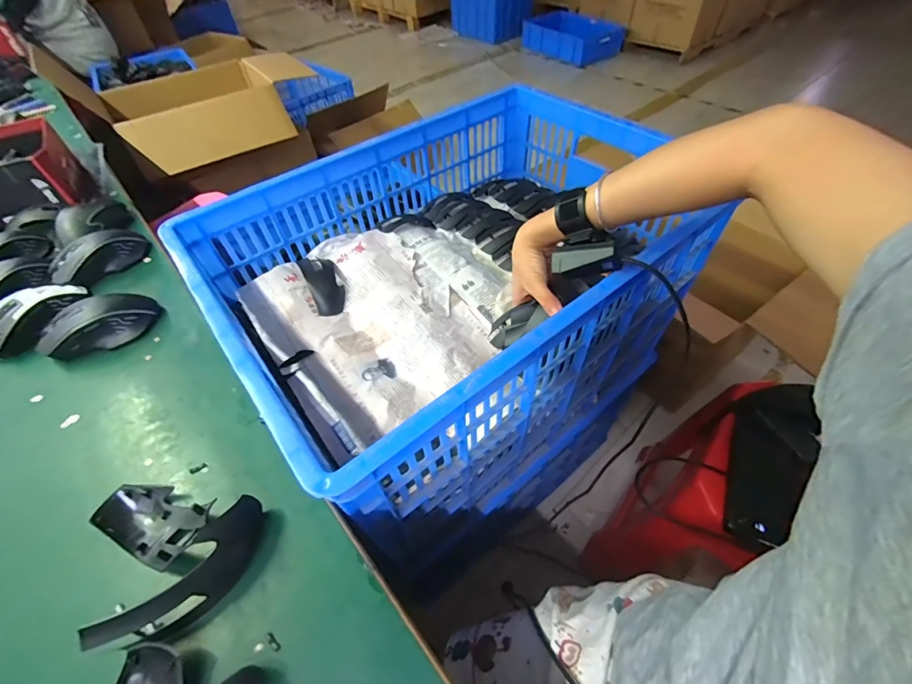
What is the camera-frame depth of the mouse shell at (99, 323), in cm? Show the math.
Opposite edges: (35, 346), (163, 312)
Physical size across the view ≈ 15.3 cm
Apparent size = √((163 − 35)² + (346 − 312)²) = 132 px
Focal length ≈ 400 px
Depth = focal length × physical size ÷ apparent size = 400 × 15.3 ÷ 132 = 46.4 cm
